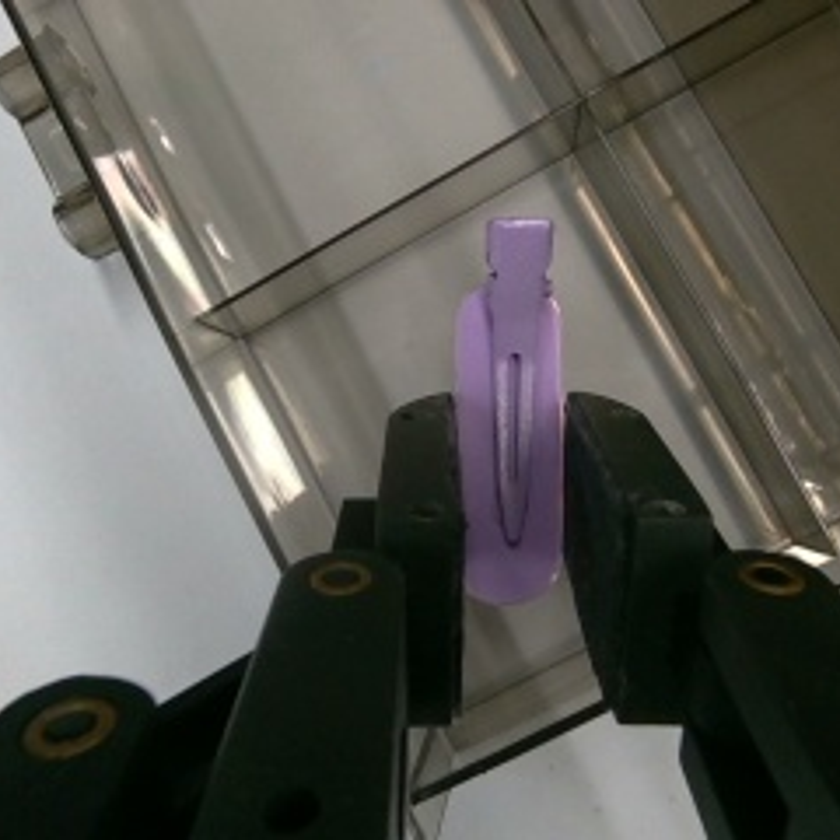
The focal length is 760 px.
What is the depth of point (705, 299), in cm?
12.2
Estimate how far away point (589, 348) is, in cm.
12.3
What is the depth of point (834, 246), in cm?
12.0
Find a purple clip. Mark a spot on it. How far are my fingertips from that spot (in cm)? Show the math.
Where the fingertips would meet: at (510, 463), depth ≈ 11.2 cm
Purple clip: at (509, 397), depth ≈ 9.2 cm
Ahead = object depth - fingertip depth = 9.2 - 11.2 = -2.0 cm
Right of the fingertips ≈ -0.2 cm
Down from the fingertips ≈ -0.9 cm
Straight-line distance = sqrt(ahead^2 + right^2 + down^2) = sqrt((-2.0)^2 + (-0.2)^2 + (-0.9)^2) = 2.2 cm
